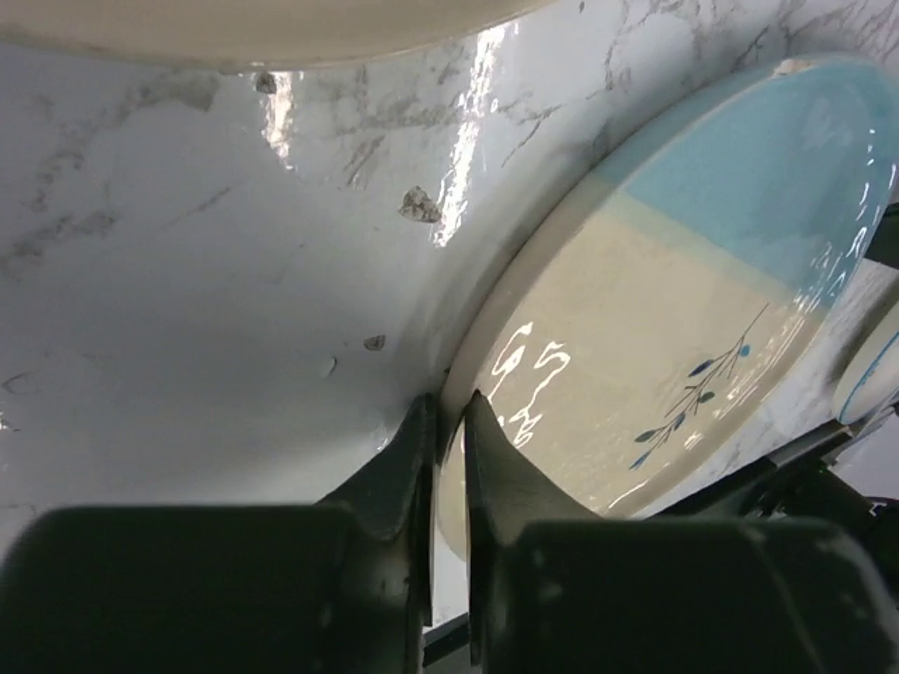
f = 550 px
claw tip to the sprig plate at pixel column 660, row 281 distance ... 7.5 cm
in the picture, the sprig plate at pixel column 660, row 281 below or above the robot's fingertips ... above
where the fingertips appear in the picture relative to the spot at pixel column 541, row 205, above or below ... below
